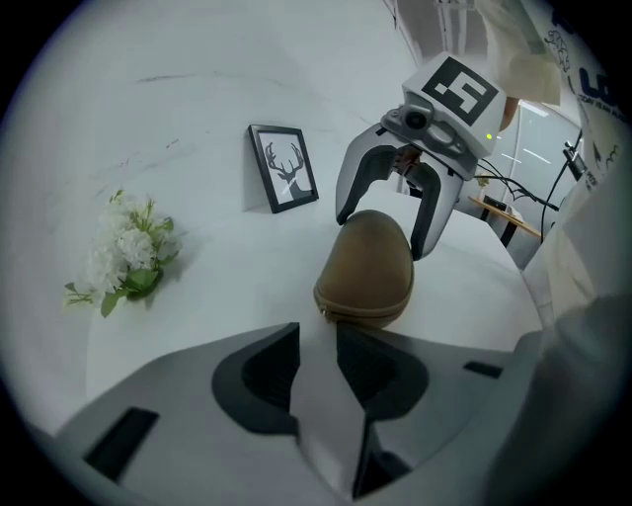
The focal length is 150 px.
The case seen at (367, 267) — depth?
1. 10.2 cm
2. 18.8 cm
1. 10.2 cm
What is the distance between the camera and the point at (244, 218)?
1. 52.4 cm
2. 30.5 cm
2. 30.5 cm
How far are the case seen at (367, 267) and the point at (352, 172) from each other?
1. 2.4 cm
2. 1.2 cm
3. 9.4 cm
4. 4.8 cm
3. 9.4 cm
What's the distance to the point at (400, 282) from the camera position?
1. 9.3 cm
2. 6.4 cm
1. 9.3 cm
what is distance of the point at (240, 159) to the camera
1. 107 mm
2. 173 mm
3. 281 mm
3. 281 mm
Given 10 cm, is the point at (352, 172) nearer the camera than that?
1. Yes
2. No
2. No
